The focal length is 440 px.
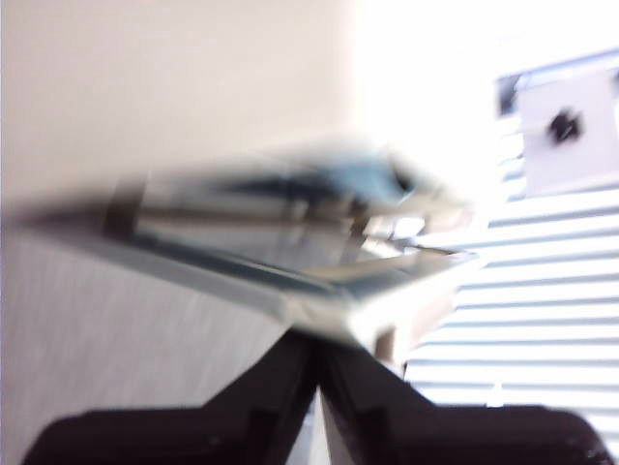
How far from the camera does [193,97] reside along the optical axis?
11.3 centimetres

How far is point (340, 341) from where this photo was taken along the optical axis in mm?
105

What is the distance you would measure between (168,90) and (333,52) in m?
0.046

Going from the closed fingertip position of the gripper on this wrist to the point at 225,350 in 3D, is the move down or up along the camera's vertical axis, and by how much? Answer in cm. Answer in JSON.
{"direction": "down", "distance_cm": 6.6}

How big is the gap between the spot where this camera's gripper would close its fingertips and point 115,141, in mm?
81

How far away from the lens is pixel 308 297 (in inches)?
4.38

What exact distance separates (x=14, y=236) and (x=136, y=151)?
13.8 cm

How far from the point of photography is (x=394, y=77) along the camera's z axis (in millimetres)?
113

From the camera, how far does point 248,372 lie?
0.300 feet

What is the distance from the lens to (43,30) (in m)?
0.129

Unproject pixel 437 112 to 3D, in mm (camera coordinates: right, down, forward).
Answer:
(43, -43, 158)

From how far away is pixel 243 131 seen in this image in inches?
4.34

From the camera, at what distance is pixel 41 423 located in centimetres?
22.2

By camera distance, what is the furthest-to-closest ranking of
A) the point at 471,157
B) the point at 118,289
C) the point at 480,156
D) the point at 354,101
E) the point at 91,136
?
the point at 118,289
the point at 480,156
the point at 471,157
the point at 91,136
the point at 354,101

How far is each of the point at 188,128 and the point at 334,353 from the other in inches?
2.71

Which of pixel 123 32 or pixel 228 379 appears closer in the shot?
pixel 123 32

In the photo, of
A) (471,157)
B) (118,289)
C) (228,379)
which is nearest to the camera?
(471,157)

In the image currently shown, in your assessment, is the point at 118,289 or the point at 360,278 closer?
the point at 360,278

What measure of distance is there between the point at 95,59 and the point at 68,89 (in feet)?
0.045

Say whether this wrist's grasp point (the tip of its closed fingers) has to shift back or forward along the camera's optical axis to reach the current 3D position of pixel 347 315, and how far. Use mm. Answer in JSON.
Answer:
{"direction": "back", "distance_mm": 20}

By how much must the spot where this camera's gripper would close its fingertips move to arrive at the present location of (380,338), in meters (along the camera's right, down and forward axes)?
(0.025, 0.014, 0.059)

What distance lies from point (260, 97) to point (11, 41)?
8.8 cm

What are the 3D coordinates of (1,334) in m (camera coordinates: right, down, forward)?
(-0.150, 0.048, 0.209)

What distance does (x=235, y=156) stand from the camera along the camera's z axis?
0.113 meters

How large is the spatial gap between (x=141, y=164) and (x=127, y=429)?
8.7 centimetres

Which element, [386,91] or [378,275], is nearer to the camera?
[386,91]

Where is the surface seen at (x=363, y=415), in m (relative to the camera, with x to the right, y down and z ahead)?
(0.007, 0.028, 0.068)
